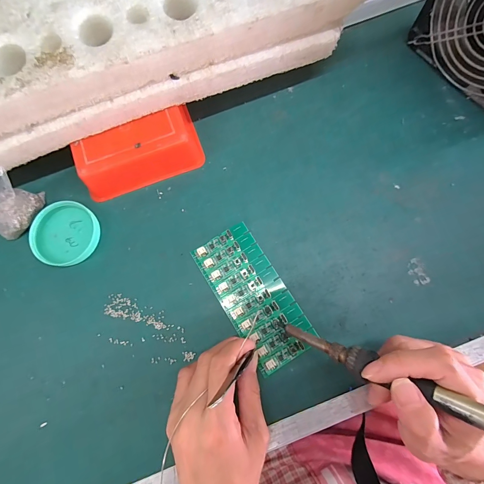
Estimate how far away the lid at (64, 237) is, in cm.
29.8
